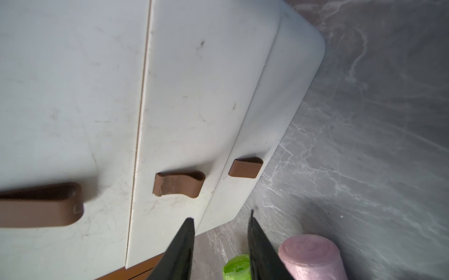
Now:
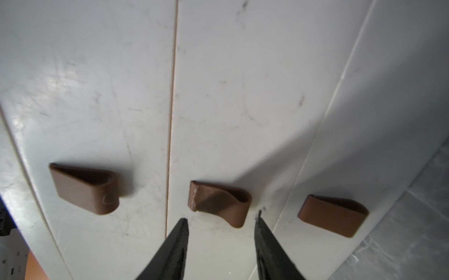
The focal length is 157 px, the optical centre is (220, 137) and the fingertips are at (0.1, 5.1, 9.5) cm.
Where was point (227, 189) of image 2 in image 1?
[187, 173]
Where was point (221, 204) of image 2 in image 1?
[182, 185]
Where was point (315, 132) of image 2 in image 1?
[242, 123]
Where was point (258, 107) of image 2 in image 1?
[208, 111]
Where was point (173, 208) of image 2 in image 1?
[139, 198]
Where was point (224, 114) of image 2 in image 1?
[184, 119]
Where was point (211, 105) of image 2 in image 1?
[175, 113]
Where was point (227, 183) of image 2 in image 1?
[185, 168]
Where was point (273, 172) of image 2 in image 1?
[217, 153]
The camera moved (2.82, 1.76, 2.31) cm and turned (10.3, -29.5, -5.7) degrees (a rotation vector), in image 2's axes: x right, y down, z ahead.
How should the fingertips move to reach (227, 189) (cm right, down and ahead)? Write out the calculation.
Same point in image 1: (187, 173)
Lens distortion: small
Without the rotation = (187, 173) rotated by (-10.3, 29.5, 5.7) degrees = (265, 206)
Shift in x = 265 − 227 = 38 px
Pixels from centre = 265 − 220 = 45 px
Depth = (focal length × move right − pixels from centre × move ahead) ÷ shift = (157 × 2.82 − 45 × 2.31) ÷ 38 = (442.74 − 103.95) ÷ 38 = 338.79 ÷ 38 = 8.9 cm
Right of the camera ≈ 0.4 cm
Down from the camera ≈ 2.8 cm
Offset = (right, down, depth) − fingertips = (0.4, 2.8, 8.9) − (0.1, 5.1, 9.5) = (0.3, -2.3, -0.6) cm
Is that point where the fingertips would close? no
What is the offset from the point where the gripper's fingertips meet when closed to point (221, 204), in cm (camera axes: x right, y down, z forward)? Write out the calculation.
Same point in image 1: (182, 185)
Lens distortion: small
Without the rotation = (182, 185) rotated by (-10.3, 29.5, 5.7) degrees = (258, 218)
Shift in x = 258 − 221 = 37 px
Pixels from centre = 258 − 220 = 38 px
Depth = (focal length × move right − pixels from centre × move ahead) ÷ shift = (157 × 2.82 − 38 × 2.31) ÷ 37 = (442.74 − 87.78) ÷ 37 = 354.96 ÷ 37 = 9.6 cm
Right of the camera ≈ 0.1 cm
Down from the camera ≈ 3.8 cm
Offset = (right, down, depth) − fingertips = (0.1, 3.8, 9.6) − (0.1, 5.1, 9.5) = (0.0, -1.3, 0.1) cm
Is that point where the fingertips would close? maybe
